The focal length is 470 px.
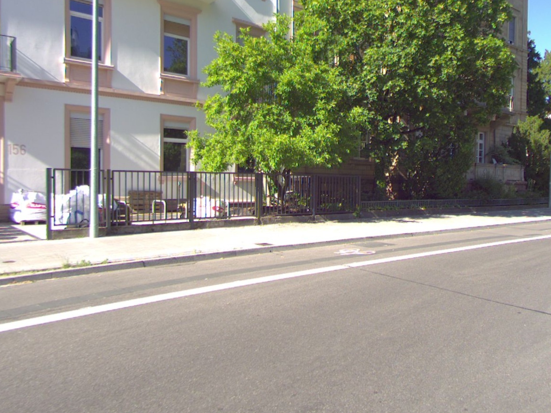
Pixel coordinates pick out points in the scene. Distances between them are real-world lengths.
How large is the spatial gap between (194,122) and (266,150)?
5.20m

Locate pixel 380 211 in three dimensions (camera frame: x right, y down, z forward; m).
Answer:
(3.94, 0.18, 17.50)

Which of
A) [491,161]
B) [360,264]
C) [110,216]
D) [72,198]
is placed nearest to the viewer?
[360,264]

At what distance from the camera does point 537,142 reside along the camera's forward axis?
27.9 meters

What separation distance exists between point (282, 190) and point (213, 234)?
19.7 ft

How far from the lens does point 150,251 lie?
9351 mm

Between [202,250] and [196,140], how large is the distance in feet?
21.0

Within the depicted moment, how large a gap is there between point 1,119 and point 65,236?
18.2 ft

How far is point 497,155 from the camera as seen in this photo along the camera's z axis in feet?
92.4

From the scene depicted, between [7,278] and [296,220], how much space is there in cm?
925

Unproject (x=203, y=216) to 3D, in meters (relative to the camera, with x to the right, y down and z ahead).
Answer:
(-2.34, 0.32, 15.74)

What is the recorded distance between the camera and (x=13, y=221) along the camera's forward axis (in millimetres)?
14491

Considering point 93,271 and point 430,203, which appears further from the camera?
point 430,203

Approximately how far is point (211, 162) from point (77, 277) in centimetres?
695

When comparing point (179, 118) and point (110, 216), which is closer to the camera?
point (110, 216)

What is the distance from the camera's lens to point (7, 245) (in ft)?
32.7

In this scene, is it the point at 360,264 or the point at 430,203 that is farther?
the point at 430,203

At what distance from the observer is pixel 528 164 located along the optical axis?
92.0ft

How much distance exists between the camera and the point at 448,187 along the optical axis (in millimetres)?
20639

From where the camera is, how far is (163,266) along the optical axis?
831cm

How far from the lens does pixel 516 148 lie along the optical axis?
28347mm

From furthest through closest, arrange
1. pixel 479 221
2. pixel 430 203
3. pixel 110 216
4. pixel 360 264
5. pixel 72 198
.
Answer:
pixel 430 203 → pixel 479 221 → pixel 110 216 → pixel 72 198 → pixel 360 264

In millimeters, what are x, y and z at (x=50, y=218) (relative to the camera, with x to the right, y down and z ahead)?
(-4986, 253, 10910)
